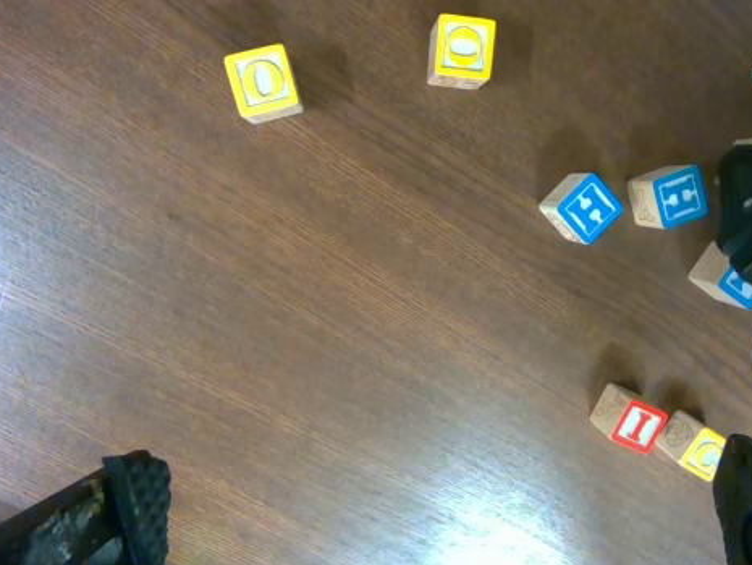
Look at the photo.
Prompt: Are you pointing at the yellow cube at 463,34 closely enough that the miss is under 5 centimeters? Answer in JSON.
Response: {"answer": false}

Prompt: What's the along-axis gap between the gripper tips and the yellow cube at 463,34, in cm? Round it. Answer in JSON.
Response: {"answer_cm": 23}

